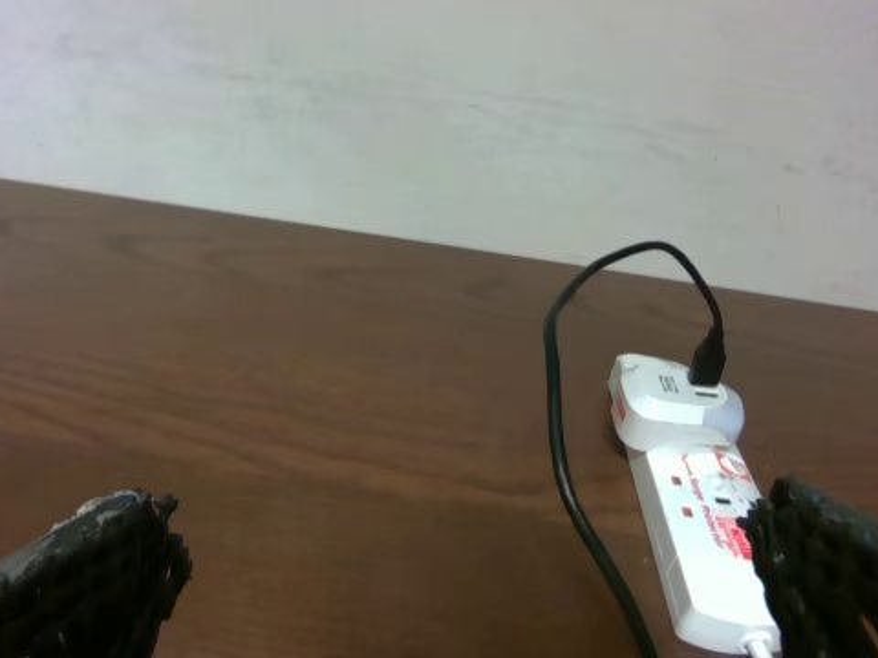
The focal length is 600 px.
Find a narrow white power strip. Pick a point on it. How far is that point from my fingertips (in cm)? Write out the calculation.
Where the fingertips would meet: pixel (447, 544), depth ~ 9.5 cm
Narrow white power strip: pixel (679, 419), depth ~ 34.2 cm
Ahead = object depth - fingertip depth = 34.2 - 9.5 = 24.7 cm
Right of the fingertips ~ 13.4 cm
Down from the fingertips ~ 1.9 cm
Straight-line distance = sqrt(ahead**2 + right**2 + down**2) = sqrt(24.7**2 + 13.4**2 + 1.9**2) = 28.2 cm
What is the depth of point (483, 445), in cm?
37.0
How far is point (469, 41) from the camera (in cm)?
52.5
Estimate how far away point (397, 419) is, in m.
0.380
